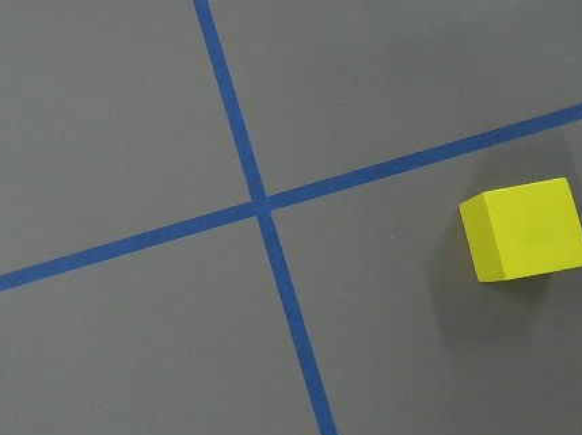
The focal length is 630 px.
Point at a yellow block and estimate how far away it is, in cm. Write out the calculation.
Position in the image: (524, 229)
Endpoints: (468, 241), (579, 220)
Span in the image = √((579 − 468)² + (241 − 220)²) = 113 px
True span ≈ 6.4 cm
Distance from the camera = focal length × true span ÷ span in the image = 630 × 6.4 ÷ 113 = 35.7 cm
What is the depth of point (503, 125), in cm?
42.2
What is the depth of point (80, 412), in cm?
39.1
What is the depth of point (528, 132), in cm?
42.0
